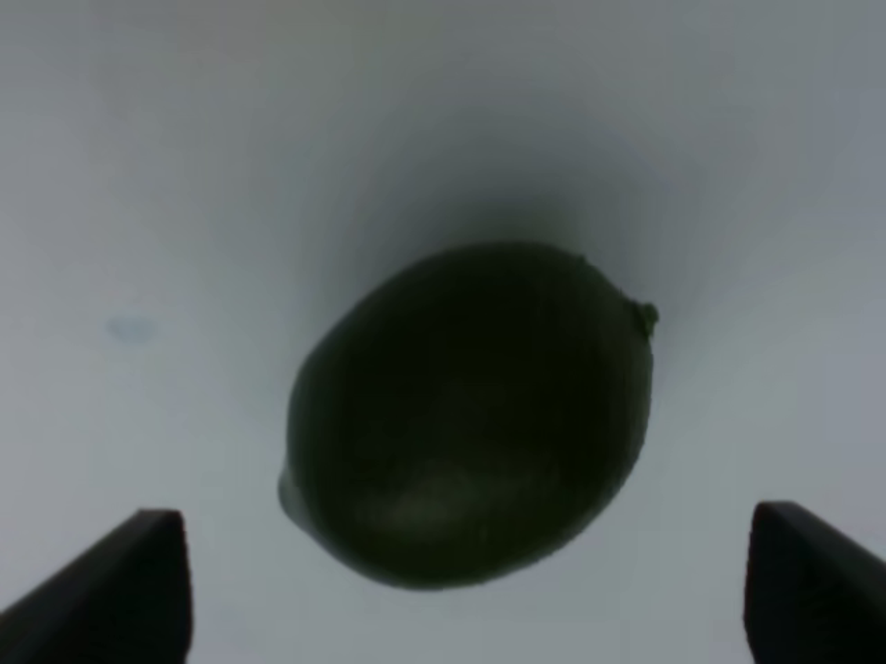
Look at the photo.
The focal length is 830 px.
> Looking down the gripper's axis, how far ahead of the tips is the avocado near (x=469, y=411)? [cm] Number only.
2.6
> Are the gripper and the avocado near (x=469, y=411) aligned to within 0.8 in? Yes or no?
yes
